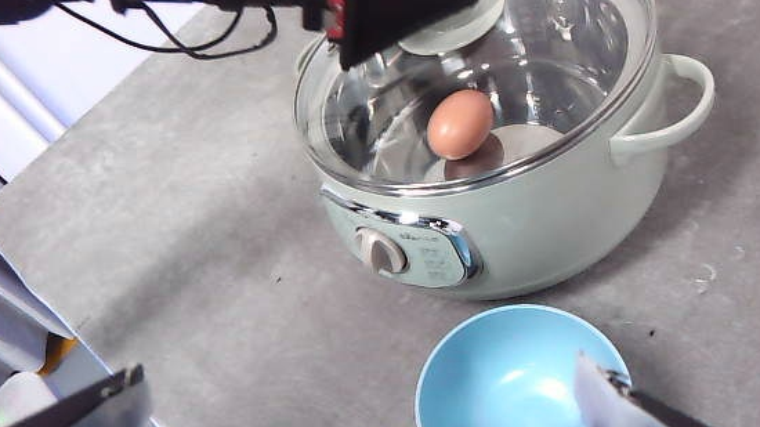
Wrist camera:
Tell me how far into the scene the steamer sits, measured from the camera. approx. 14.6 inches
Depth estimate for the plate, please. approx. 15.4 inches
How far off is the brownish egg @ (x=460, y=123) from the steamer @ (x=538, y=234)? approx. 4.8 inches
